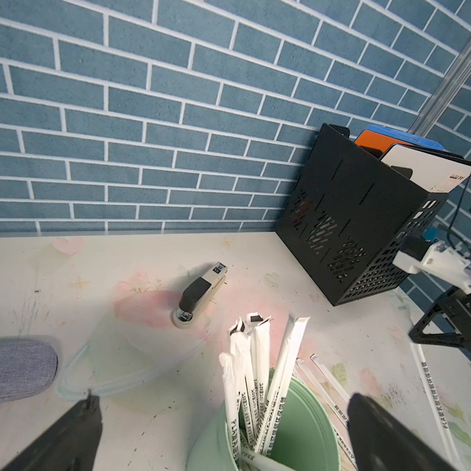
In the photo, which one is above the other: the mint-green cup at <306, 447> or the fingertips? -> the fingertips
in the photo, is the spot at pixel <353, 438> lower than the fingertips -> yes
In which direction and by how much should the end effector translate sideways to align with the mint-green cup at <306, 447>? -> right: 7.6 cm
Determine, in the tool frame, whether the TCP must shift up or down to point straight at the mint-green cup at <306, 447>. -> down
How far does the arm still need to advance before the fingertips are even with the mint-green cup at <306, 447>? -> about 7.7 cm
